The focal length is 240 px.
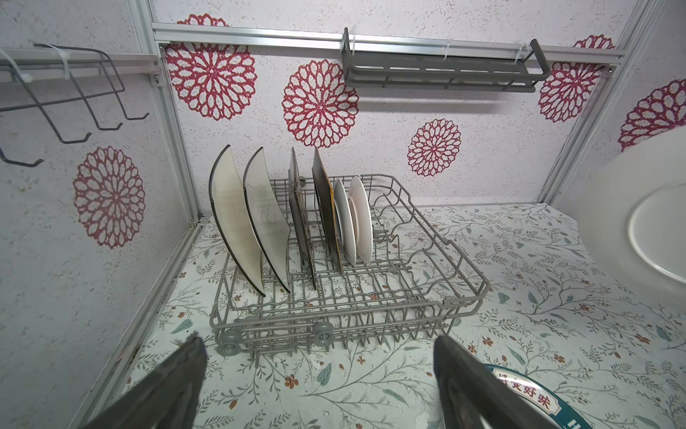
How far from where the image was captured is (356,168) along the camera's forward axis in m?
0.750

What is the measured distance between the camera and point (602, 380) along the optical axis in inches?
14.21

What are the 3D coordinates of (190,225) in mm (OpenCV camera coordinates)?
(-397, 35, 721)

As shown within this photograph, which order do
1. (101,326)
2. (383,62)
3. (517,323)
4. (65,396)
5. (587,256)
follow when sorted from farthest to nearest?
(587,256)
(383,62)
(517,323)
(101,326)
(65,396)

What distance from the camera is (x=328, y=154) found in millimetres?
717

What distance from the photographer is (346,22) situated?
1.854 feet

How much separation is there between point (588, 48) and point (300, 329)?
97.2cm

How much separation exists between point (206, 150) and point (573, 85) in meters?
1.074

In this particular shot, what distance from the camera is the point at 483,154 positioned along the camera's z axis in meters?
0.776

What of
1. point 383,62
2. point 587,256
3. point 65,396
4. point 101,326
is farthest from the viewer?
point 587,256

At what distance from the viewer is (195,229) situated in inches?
26.23

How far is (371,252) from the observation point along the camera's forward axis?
468 millimetres

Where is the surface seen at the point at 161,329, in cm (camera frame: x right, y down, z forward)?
(-27.3, 18.6, 40.7)

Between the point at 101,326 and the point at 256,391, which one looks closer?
the point at 256,391

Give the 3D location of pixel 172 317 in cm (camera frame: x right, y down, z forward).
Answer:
(-26.6, 17.5, 42.6)

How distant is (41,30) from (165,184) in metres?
0.336

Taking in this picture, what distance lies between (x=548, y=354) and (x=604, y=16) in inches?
31.89

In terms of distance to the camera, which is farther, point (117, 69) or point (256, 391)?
point (117, 69)

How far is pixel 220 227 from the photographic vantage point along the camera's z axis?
13.92 inches

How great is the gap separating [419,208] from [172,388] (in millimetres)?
785

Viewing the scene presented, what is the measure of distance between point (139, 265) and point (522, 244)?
919 mm

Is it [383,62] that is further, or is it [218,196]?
[383,62]

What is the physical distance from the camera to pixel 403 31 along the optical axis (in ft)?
1.926
